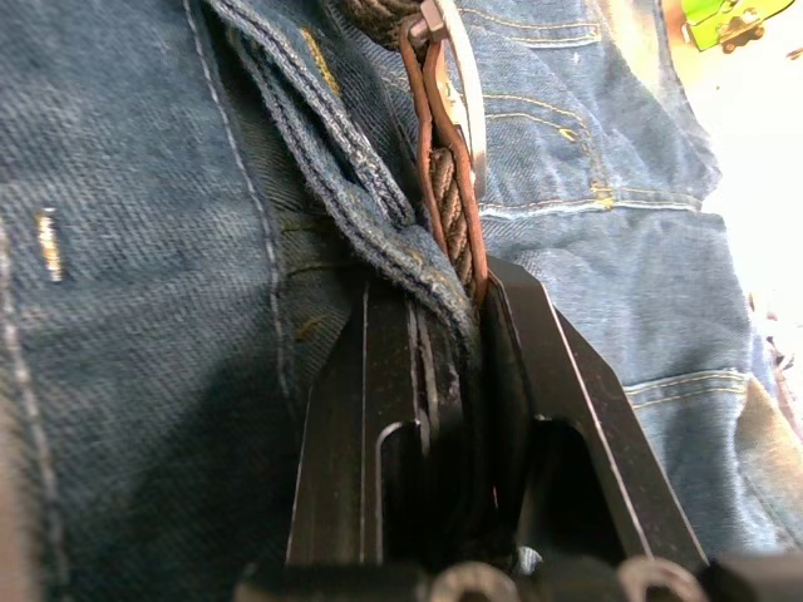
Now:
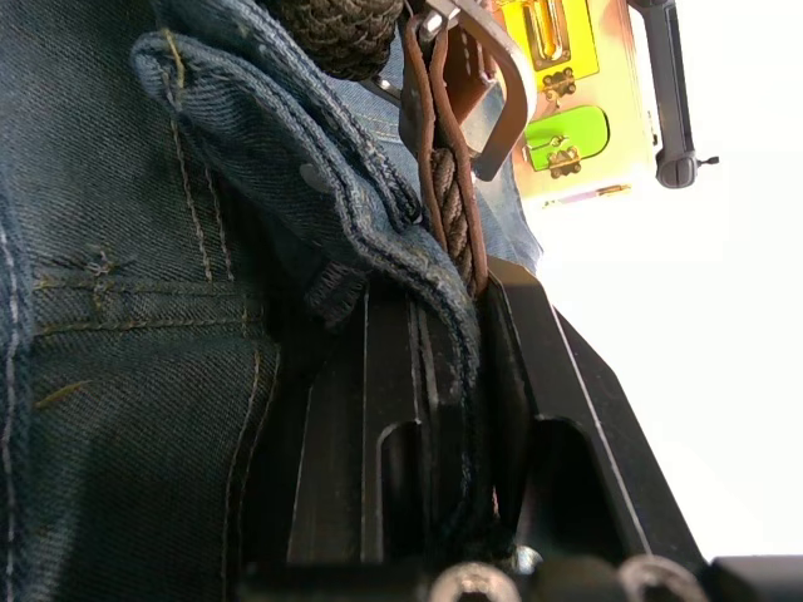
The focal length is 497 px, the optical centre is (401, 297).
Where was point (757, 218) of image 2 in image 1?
out of view
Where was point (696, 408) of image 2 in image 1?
out of view
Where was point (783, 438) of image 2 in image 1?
out of view
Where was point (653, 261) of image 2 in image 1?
out of view
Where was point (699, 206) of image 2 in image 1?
out of view
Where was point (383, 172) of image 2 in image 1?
on the gripper
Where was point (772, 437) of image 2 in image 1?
out of view
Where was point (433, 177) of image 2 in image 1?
on the gripper
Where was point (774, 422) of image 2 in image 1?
out of view
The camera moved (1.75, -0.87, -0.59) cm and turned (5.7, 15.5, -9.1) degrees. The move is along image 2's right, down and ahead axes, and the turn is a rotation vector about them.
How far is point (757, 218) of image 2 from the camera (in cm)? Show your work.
In image 1: out of view, so can't triangulate
Depth by eye ≈ 53.4 cm
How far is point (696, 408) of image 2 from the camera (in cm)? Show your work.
In image 1: out of view, so can't triangulate
Depth by eye ≈ 55.2 cm
